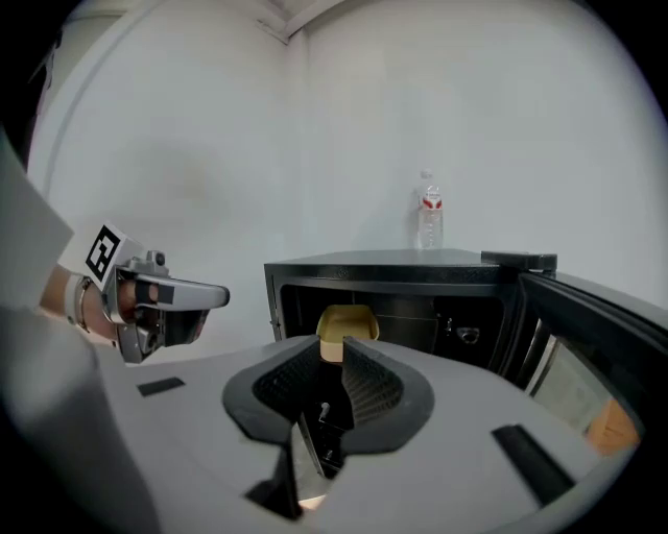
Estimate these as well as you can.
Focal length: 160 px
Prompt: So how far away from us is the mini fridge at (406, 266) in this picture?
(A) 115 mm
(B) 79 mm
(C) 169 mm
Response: (C) 169 mm

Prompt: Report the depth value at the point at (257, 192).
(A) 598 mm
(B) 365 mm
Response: (A) 598 mm

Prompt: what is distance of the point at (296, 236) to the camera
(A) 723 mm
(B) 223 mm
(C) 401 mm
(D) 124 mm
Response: (A) 723 mm

